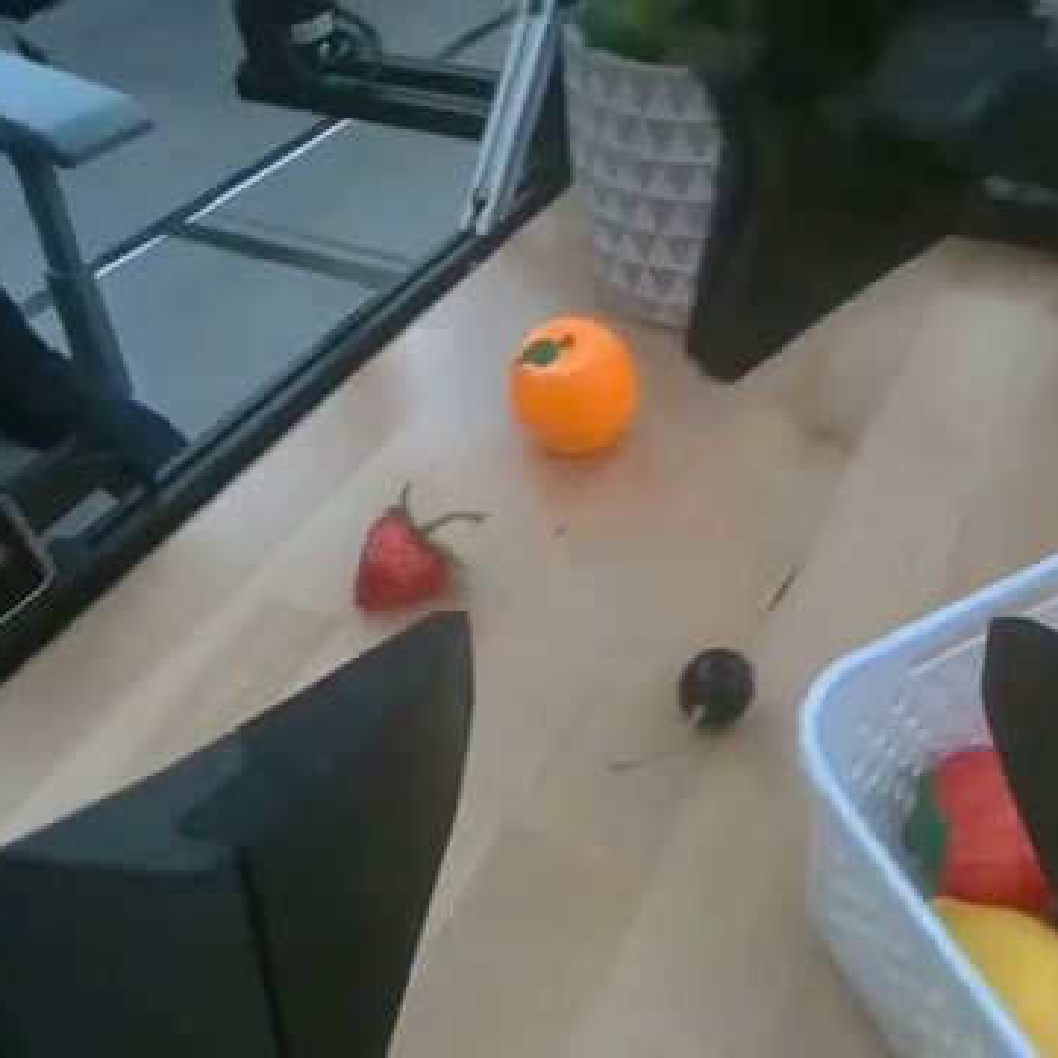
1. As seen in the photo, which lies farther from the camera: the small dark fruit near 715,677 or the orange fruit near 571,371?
the orange fruit
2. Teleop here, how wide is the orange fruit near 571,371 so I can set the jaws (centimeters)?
5.0 cm
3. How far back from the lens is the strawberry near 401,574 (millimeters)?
332 mm
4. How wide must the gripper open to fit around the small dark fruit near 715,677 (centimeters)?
2.3 cm
